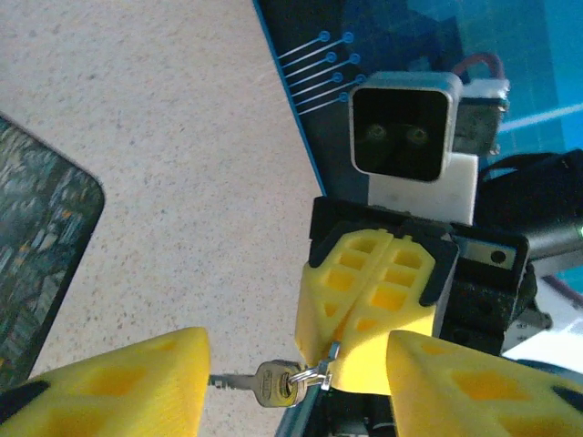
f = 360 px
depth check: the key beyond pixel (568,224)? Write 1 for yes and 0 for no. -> 0
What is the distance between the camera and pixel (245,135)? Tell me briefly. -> 496 mm or so.
